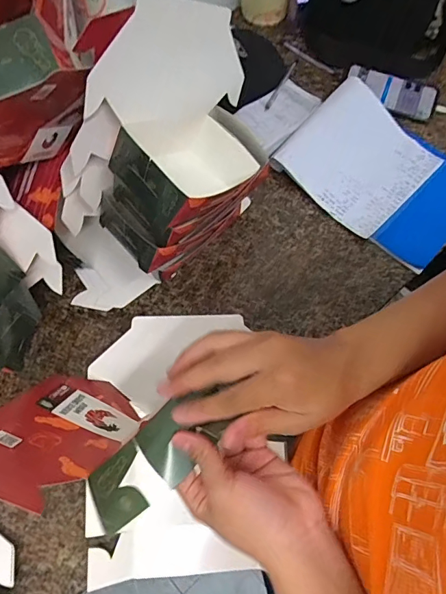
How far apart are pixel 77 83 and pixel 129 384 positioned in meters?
0.374

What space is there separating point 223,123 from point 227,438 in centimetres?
48.0

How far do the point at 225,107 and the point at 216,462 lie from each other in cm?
50.8

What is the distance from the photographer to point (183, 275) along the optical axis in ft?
2.273

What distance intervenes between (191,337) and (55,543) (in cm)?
33.2

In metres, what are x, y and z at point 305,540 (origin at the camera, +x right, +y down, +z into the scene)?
(0.061, 0.180, 0.314)

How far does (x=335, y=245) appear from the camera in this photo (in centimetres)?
70.7

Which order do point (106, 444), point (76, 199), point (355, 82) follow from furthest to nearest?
1. point (355, 82)
2. point (76, 199)
3. point (106, 444)

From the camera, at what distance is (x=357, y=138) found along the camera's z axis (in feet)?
2.461

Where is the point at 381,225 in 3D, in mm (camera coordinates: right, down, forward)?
(256, -114, 714)

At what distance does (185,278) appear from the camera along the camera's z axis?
69.1 cm

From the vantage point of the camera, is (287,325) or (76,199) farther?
(287,325)

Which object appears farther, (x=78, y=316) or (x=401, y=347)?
(x=78, y=316)

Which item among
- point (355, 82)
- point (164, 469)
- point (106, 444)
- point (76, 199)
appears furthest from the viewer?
point (355, 82)

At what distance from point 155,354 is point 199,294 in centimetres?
12.3

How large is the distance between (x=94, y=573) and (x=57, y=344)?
0.315 metres

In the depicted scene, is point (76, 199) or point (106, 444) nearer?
point (106, 444)

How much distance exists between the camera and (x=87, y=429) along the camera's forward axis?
1.569 ft

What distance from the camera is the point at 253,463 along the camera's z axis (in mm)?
366

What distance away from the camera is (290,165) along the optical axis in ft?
2.373

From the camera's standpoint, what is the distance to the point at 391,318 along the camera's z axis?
391 millimetres

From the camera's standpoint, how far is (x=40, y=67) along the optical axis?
417mm

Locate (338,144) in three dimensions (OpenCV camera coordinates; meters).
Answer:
(0.193, -0.252, 0.743)
